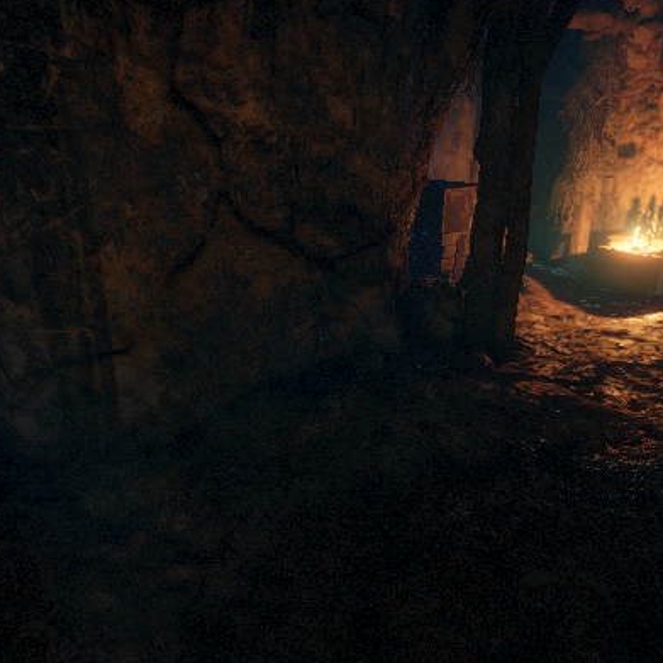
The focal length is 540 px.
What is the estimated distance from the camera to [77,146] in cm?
363

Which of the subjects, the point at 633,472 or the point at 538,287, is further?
the point at 538,287

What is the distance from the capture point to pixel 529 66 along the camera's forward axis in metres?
5.26

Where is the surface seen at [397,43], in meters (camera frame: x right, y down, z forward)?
(0.56, -2.50, 4.88)

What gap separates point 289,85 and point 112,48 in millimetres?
1403

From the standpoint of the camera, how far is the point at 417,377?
5.42 meters

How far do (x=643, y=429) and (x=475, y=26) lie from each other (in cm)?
393

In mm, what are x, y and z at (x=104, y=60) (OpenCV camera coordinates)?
(-1530, -1811, 3639)

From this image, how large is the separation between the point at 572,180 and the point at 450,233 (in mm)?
2548

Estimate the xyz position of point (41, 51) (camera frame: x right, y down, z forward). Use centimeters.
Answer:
(-184, -177, 342)

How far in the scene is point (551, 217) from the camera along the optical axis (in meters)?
10.5

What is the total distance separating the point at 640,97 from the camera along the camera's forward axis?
29.8 ft

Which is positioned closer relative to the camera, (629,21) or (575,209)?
(629,21)

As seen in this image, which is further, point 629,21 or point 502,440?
point 629,21

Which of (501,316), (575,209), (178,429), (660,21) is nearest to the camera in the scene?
(178,429)

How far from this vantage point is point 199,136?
4.22m

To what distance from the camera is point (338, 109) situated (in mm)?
4806

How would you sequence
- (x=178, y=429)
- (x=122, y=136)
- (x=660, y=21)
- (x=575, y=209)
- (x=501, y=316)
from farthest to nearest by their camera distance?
(x=575, y=209)
(x=660, y=21)
(x=501, y=316)
(x=178, y=429)
(x=122, y=136)

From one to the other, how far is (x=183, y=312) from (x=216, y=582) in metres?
2.20

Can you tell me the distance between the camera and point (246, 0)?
4070 millimetres

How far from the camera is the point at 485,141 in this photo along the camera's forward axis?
554 cm

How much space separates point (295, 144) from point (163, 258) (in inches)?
59.9

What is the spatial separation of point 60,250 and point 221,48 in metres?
1.90
